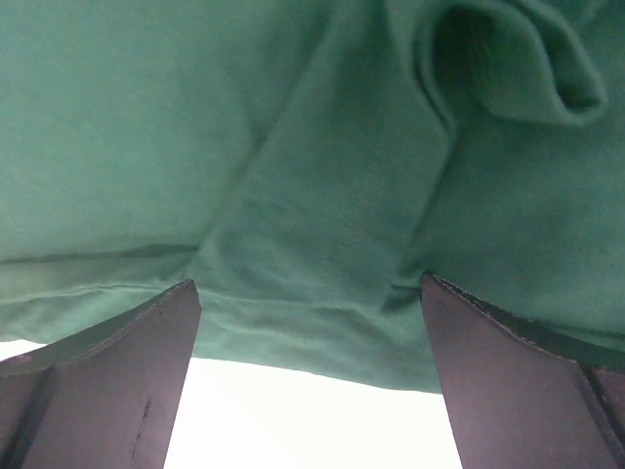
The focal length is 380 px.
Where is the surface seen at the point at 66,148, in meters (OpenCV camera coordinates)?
(-0.124, -0.046, 0.193)

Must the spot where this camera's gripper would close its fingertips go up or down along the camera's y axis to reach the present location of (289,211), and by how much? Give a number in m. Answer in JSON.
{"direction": "up", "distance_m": 0.029}

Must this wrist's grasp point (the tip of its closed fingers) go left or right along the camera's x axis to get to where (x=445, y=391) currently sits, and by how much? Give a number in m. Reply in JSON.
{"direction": "right", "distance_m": 0.046}

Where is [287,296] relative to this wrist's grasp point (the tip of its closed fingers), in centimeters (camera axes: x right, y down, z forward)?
(-0.9, 0.9, 2.3)

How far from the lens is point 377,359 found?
17.9 centimetres

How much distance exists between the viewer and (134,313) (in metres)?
0.107

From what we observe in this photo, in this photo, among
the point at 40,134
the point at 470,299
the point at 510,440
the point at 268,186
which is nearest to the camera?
the point at 510,440

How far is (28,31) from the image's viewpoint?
6.44 inches

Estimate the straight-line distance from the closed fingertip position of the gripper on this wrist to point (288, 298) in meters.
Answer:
0.027

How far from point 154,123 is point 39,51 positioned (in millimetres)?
61

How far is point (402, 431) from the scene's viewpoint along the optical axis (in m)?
0.227

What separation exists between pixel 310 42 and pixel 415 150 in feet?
0.162

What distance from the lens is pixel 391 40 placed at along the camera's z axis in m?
0.112

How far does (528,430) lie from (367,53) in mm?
107

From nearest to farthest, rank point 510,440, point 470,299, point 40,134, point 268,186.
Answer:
point 510,440, point 470,299, point 268,186, point 40,134

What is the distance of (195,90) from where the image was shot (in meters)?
0.148

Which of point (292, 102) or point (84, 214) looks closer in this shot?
point (292, 102)

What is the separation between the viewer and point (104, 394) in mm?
82

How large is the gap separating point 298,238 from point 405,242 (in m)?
0.044

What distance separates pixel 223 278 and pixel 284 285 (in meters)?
0.029

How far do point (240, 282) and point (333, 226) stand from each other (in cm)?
5.2

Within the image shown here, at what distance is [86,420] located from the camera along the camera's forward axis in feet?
0.246

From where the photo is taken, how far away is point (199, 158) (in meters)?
0.165

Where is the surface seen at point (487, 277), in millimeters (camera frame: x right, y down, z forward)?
(65, 14, 138)

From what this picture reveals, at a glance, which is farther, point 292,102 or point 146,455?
point 292,102

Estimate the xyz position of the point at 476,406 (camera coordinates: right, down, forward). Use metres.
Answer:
(0.044, 0.045, 0.099)

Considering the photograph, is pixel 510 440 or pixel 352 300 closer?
pixel 510 440
